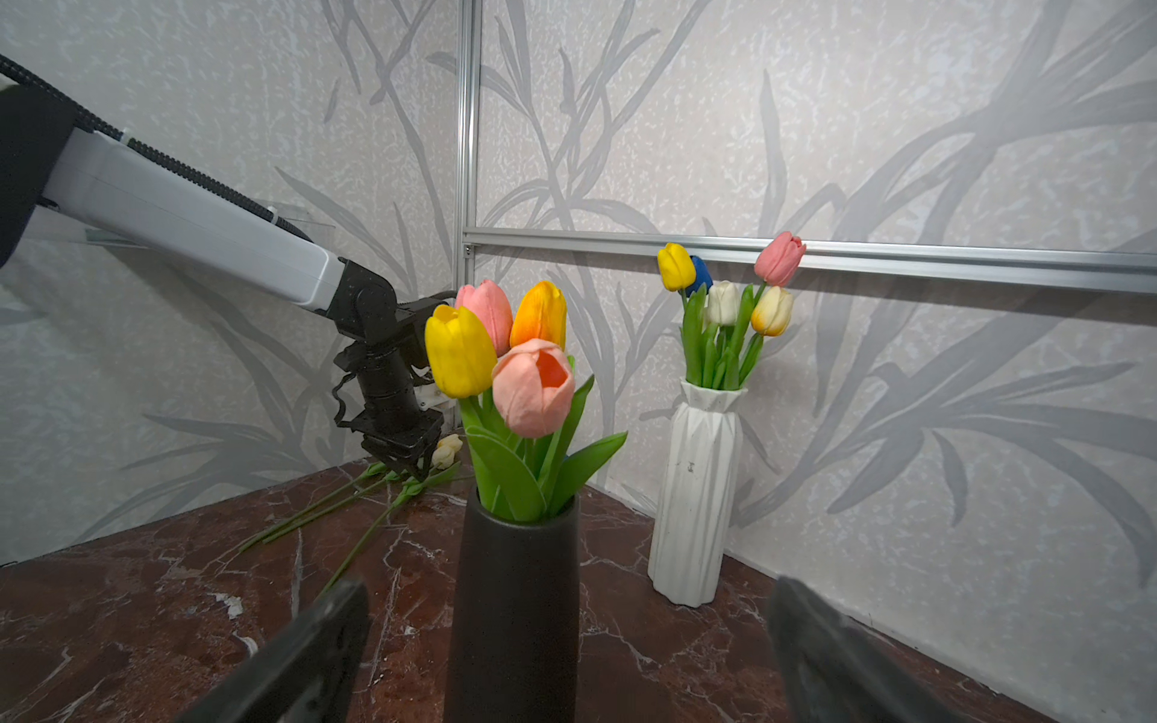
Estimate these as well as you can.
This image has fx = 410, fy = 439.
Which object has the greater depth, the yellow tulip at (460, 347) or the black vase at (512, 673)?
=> the black vase
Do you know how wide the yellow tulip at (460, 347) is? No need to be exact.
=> 32 millimeters
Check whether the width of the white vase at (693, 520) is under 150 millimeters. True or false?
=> true
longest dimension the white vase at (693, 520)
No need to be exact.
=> 239 millimeters
